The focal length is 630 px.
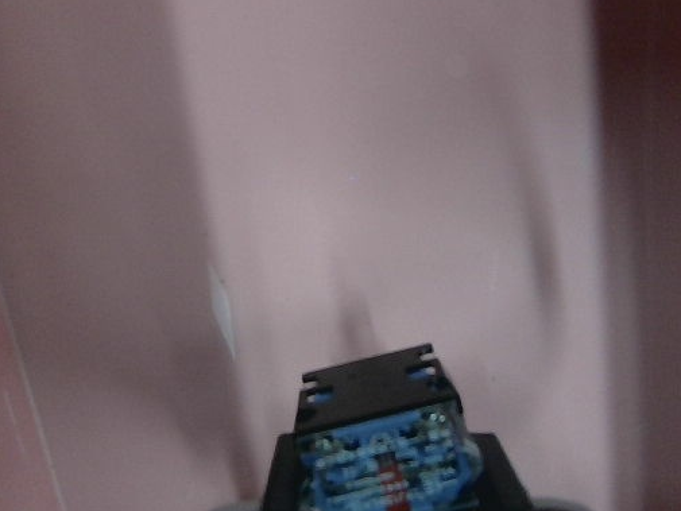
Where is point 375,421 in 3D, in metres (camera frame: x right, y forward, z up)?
(0.007, 0.121, -0.032)

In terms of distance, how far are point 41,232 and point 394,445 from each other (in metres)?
0.11

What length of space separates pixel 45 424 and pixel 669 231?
184 mm

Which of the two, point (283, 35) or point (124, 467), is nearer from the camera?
point (283, 35)

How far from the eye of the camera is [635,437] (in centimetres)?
18.7

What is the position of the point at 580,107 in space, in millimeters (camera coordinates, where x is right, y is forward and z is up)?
(63, 165, 39)

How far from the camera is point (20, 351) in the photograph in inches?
6.88

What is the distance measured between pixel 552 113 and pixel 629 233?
4.0 cm

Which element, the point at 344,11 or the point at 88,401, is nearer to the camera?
the point at 344,11

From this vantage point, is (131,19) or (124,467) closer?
(131,19)

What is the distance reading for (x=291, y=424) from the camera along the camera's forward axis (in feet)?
0.60

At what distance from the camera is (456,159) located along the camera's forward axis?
16.7 centimetres

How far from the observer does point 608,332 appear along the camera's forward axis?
0.18 metres

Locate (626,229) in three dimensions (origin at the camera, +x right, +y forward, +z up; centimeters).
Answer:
(7.9, 17.2, 0.7)

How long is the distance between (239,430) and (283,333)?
0.03 meters

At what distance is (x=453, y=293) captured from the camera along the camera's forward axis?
0.576ft

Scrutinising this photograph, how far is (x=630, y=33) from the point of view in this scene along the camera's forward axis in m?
0.16

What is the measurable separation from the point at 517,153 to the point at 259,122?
6.9 centimetres

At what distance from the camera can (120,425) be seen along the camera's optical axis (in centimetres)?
18.1

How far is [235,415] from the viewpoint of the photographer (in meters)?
0.18

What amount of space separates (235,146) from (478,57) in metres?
0.07
